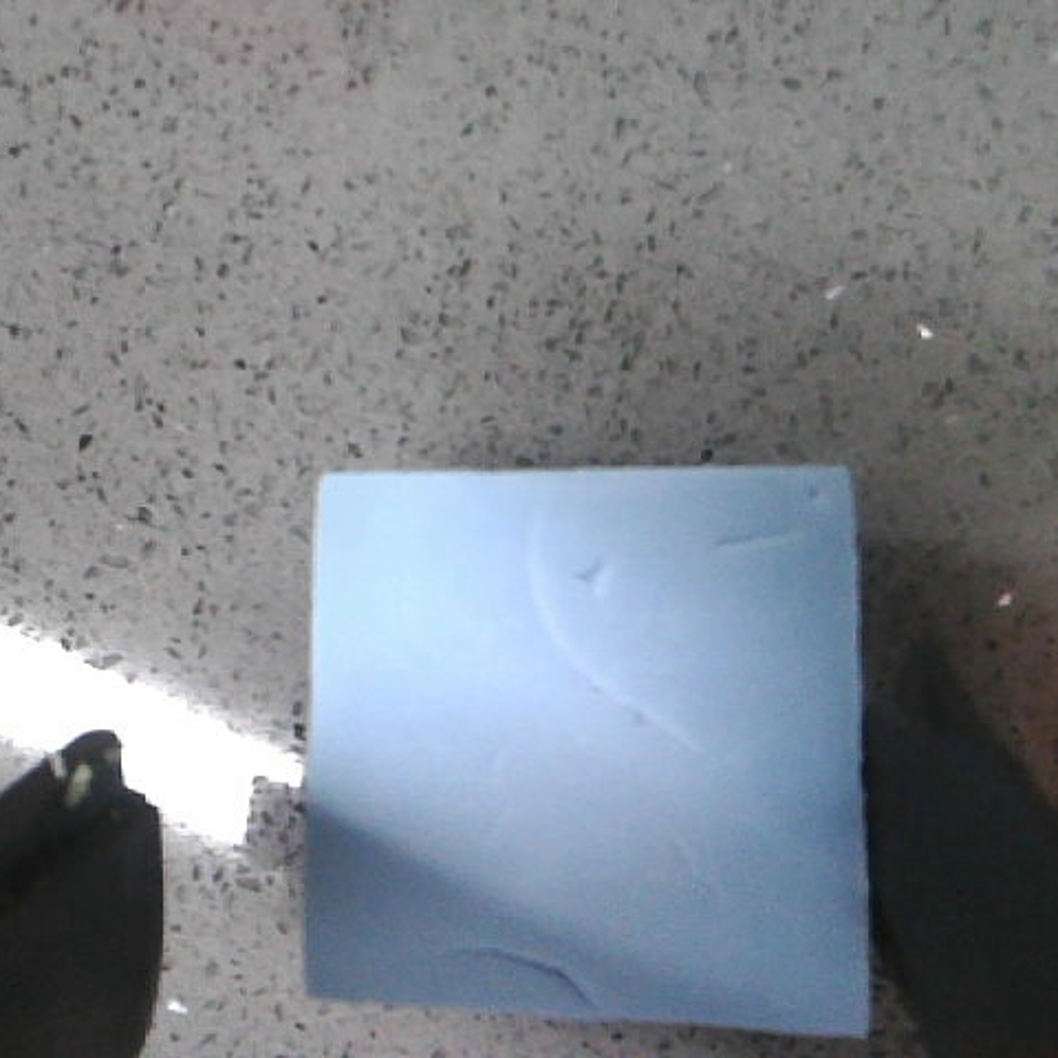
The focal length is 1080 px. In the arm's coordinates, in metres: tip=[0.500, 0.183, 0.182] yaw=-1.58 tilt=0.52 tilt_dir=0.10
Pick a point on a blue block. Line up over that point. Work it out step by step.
Blue block: at (585, 787)
Going straight down, the gripper lands at: (501, 801)
Gap right in the image ≈ 0.009 m
Gap up in the image ≈ 0.001 m
Image right, in the arm's axes = (cos(yaw), sin(yaw)) = (cos(-1.58), sin(-1.58)) = (-0.009, -1.000)
Image up, in the arm's axes = (-sin(yaw), cos(yaw)) = (1.000, -0.009)
Move = gap right × image right + gap up × image up = 0.009 × (-0.009, -1.000) + 0.001 × (1.000, -0.009) = (0.001, -0.009) m
Goal = tip + move = (0.500, 0.183) + (0.001, -0.009) = (0.501, 0.174) m
Distance to move = √(0.001² + (-0.009)²) = 0.009 m
Lined up already (within 0.02 m)? 0.009 < 0.02, so yes
